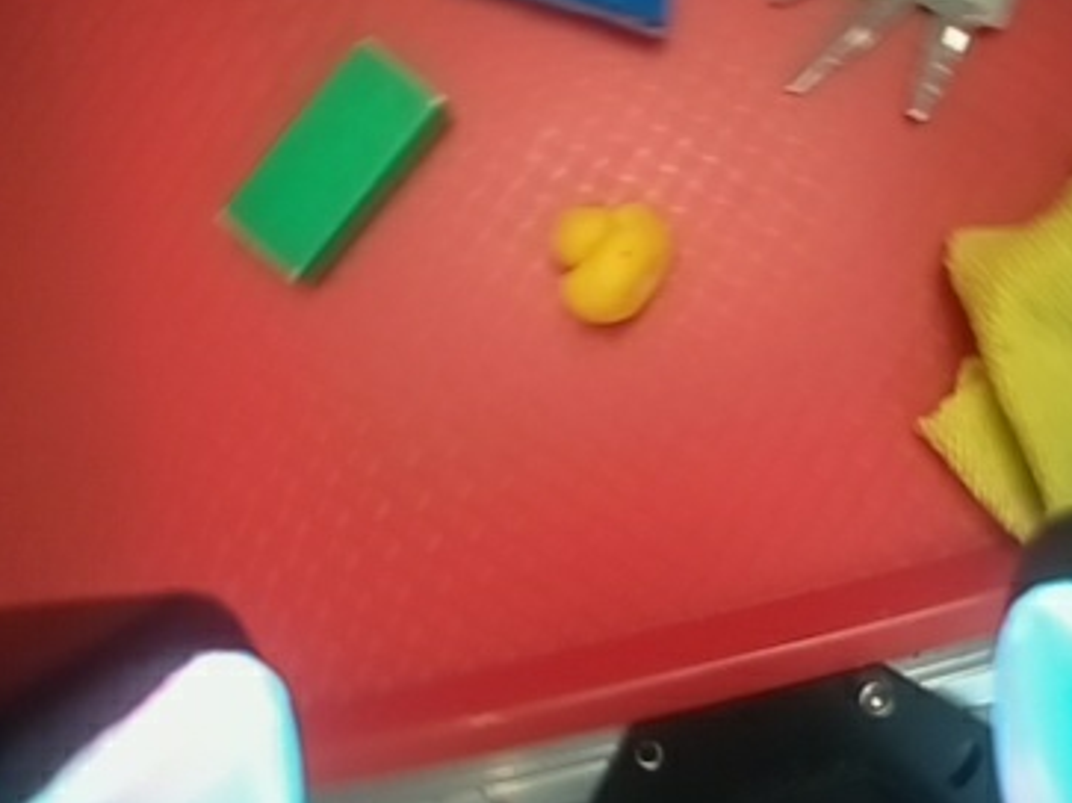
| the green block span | 61 millimeters. |
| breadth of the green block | 30 millimeters. |
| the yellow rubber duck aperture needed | 26 millimeters. |
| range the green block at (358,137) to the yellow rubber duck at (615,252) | 76 millimeters. |
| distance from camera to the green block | 253 millimeters. |
